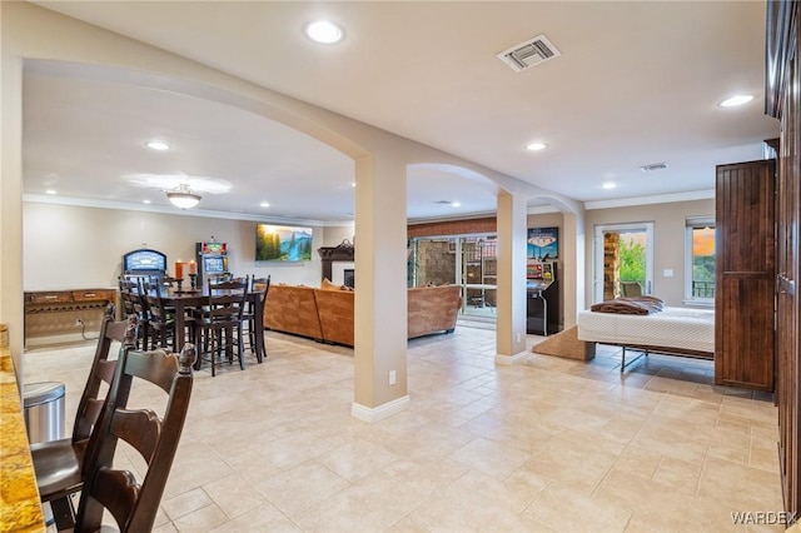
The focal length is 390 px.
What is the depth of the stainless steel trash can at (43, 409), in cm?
200.2
